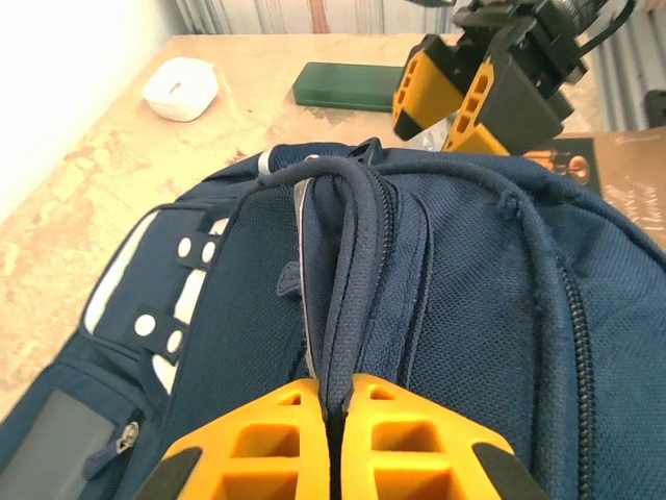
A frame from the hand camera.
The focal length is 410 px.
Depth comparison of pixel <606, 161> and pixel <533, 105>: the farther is pixel <606, 161>.
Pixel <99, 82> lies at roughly 68.5 centimeters from the camera.
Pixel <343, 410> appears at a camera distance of 7.4 centimeters.
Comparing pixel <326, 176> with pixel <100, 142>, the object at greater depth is pixel <100, 142>.
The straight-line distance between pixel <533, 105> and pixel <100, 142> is 58.6 centimeters.
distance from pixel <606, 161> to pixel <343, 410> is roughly 45.0 centimeters
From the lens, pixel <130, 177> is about 53.3 centimeters away.
